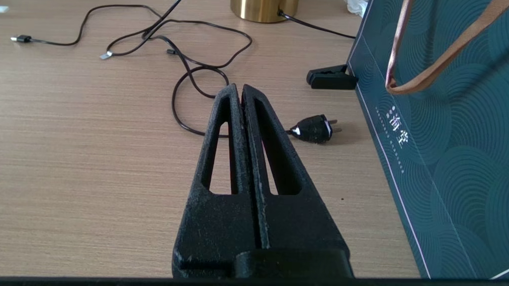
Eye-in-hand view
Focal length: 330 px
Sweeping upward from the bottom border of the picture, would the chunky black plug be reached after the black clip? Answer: no
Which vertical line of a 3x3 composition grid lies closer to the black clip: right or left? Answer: right
